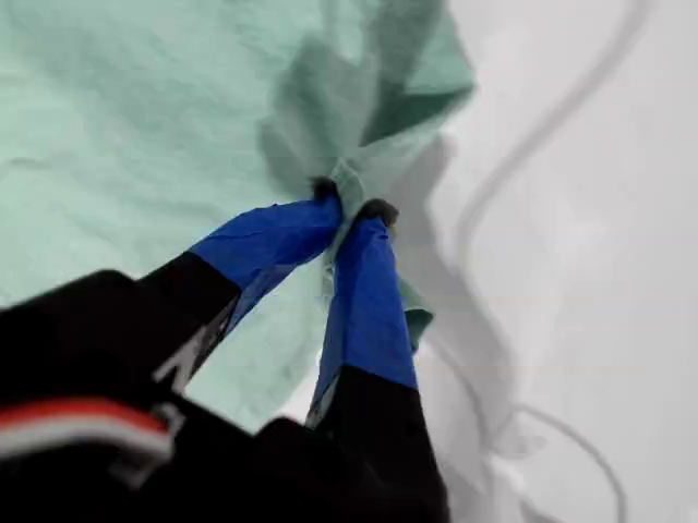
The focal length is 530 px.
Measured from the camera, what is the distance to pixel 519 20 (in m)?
0.182

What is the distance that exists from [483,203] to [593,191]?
39 millimetres

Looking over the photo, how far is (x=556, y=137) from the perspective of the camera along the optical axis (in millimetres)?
192

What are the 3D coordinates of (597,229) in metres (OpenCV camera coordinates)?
(0.093, -0.012, 0.200)

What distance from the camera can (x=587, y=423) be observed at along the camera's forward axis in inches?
9.13

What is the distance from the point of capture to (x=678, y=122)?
0.584ft

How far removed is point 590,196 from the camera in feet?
0.645

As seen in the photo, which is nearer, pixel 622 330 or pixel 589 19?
pixel 589 19

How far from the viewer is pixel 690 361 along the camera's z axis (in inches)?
8.07

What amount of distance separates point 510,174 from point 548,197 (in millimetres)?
16

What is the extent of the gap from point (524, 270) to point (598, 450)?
0.294ft

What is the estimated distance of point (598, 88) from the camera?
0.182m

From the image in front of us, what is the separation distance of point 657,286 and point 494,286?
58 millimetres

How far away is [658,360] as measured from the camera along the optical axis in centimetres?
21.0

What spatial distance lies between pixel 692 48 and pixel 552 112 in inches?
1.73

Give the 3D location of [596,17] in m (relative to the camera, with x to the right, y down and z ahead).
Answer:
(0.081, -0.079, 0.174)

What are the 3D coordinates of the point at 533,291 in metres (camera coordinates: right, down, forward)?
(0.076, 0.012, 0.217)

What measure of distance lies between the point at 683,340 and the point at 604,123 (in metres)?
0.088

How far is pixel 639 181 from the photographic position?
188mm

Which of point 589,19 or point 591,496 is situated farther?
point 591,496

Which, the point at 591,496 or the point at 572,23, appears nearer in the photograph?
the point at 572,23
